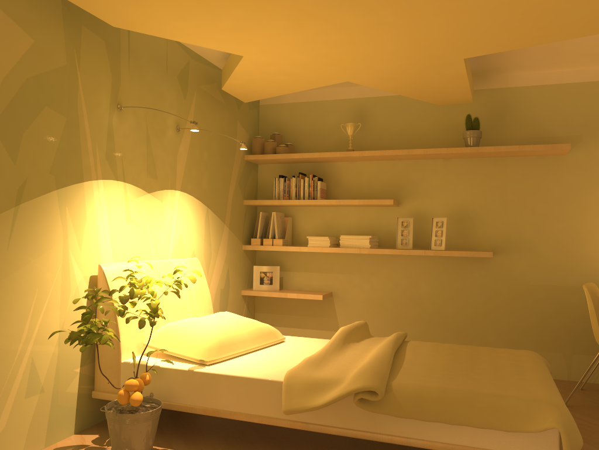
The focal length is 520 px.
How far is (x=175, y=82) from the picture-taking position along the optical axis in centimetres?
357

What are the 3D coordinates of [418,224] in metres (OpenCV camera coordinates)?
(1.01, -0.01, 4.40)

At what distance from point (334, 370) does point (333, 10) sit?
173 centimetres

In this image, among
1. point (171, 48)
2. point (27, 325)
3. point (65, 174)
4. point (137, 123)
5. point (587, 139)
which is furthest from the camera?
point (587, 139)

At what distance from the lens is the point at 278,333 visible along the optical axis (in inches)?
130

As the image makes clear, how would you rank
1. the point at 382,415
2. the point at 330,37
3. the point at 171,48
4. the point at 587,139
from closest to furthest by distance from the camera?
the point at 382,415 < the point at 330,37 < the point at 171,48 < the point at 587,139

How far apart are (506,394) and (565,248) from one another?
228 centimetres

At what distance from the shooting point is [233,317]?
3203mm

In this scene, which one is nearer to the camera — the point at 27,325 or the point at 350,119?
the point at 27,325

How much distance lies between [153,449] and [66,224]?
1211 mm

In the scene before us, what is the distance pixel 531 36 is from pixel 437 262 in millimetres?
2049

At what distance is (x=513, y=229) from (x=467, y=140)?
804mm

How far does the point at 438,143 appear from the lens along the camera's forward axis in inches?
172

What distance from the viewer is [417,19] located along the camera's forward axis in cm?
258

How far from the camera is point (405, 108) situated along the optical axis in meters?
4.46

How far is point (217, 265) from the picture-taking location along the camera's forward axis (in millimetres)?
4173

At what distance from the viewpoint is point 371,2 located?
240cm

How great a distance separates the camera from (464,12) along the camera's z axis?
2486mm

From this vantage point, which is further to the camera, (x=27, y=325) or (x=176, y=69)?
(x=176, y=69)

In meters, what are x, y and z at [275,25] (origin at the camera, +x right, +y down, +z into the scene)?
(-0.12, -1.03, 2.69)

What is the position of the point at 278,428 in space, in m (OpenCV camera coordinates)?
(-0.11, 1.12, 2.87)

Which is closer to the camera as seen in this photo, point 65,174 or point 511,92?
point 65,174

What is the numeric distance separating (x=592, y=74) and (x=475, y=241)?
154 centimetres
